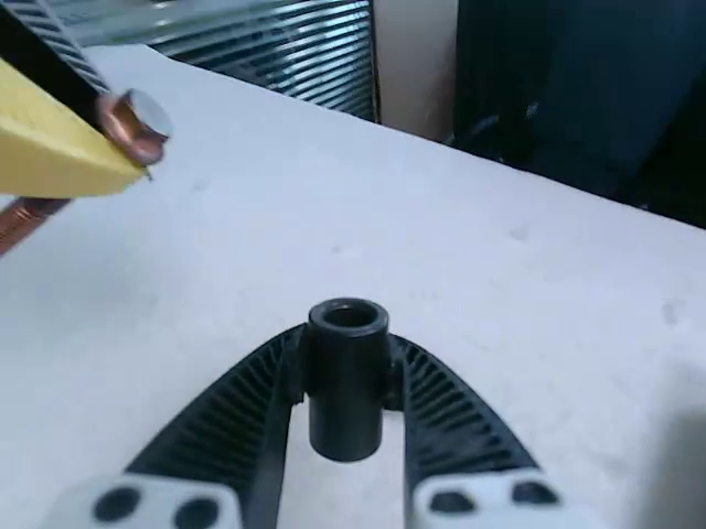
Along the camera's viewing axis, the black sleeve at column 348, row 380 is 11.6 cm out.
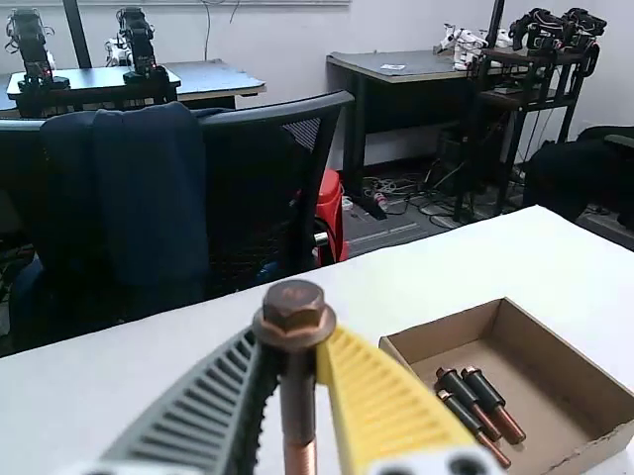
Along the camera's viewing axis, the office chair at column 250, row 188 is 83.3 cm out.
